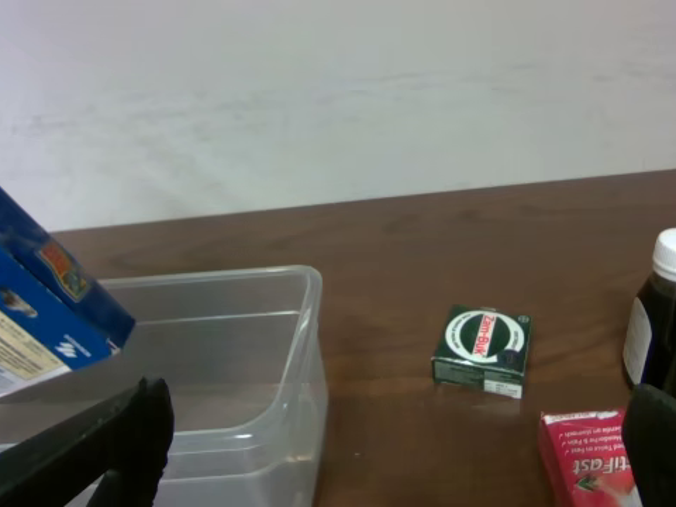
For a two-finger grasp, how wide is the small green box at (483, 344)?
0.059m
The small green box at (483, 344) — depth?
0.321m
